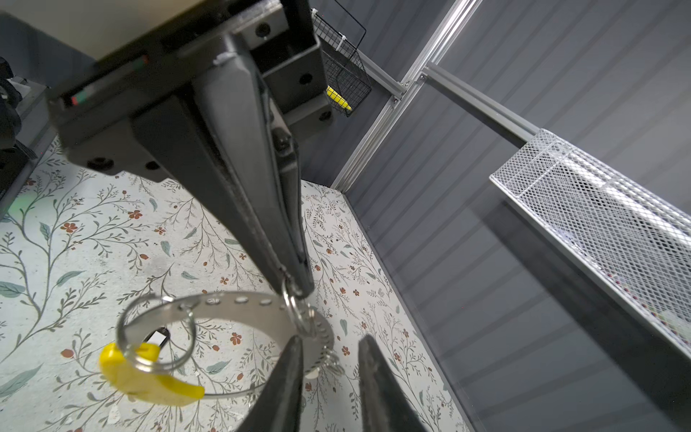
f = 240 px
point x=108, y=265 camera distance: 13.1 inches
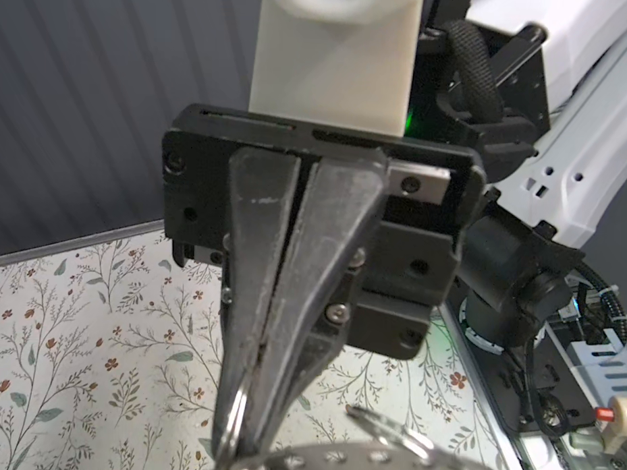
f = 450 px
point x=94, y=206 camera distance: 27.4 inches
